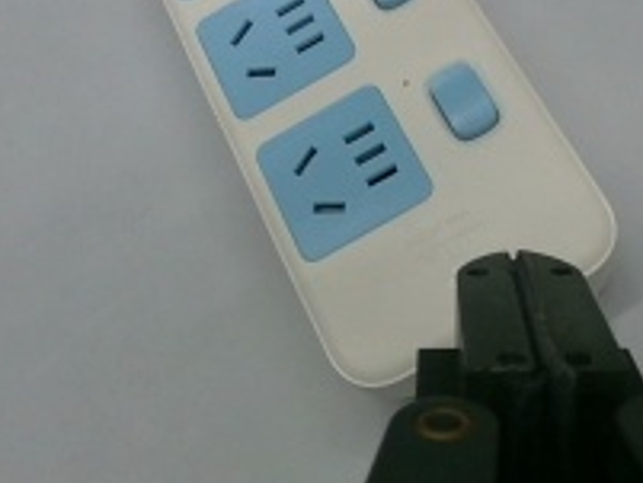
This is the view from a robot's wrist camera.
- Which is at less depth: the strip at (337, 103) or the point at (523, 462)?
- The point at (523, 462)
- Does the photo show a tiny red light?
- No
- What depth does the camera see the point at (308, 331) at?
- 18.9 cm
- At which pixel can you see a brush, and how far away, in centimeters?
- This photo doesn't show any brush.
